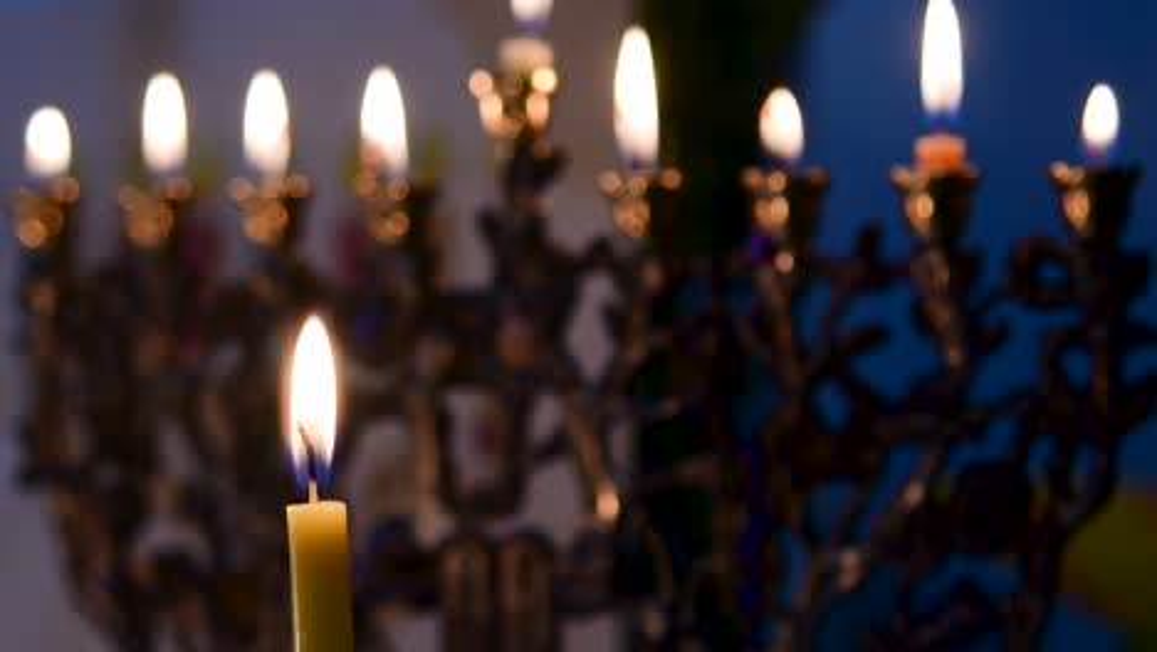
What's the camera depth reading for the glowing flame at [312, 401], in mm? Approx. 512 mm
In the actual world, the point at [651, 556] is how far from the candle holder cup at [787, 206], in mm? Approx. 92 mm
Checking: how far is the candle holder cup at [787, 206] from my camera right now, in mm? Approx. 735 mm
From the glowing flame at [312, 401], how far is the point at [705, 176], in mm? Approx. 417 mm
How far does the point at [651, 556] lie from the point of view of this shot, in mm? Approx. 775 mm
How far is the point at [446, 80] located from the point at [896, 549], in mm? Approx. 283 mm
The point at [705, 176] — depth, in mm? Approx. 919 mm
